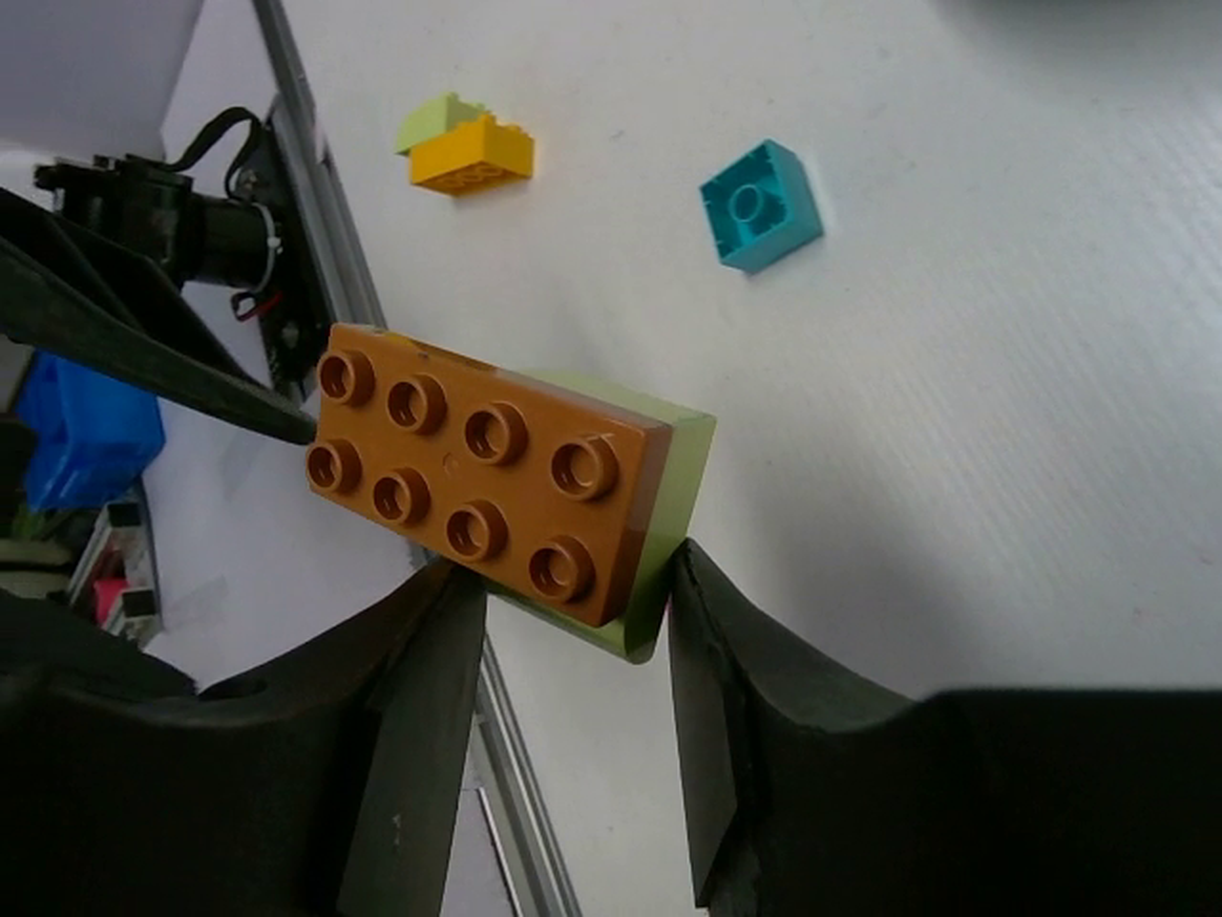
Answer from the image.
Now find how far the lime green lego at (440, 115) is from the orange lego at (520, 476). Use centimetres. 32.4
Which one is more distant from the lens: the lime green lego at (440, 115) or the orange lego at (520, 476)? lime green lego
Tell me the width of the orange lego at (520, 476) in the real world. Use centimetres. 3.0
